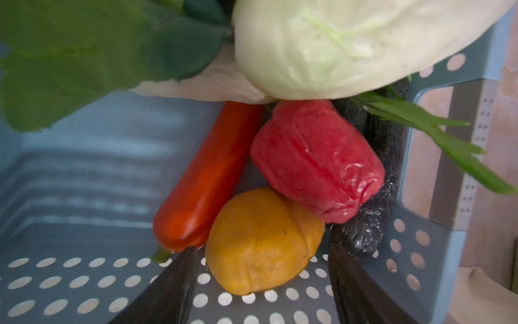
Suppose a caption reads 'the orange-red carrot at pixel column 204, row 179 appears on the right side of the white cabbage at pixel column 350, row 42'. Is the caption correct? no
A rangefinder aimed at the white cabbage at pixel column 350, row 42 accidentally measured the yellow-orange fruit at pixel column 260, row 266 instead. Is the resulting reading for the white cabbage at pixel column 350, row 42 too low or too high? too high
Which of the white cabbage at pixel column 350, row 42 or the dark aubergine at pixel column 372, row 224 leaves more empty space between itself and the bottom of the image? the white cabbage
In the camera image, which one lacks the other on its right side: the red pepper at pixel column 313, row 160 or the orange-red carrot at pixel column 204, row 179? the red pepper
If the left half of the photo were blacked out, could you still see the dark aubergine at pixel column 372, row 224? yes
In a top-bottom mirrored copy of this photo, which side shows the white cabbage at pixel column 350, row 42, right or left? right
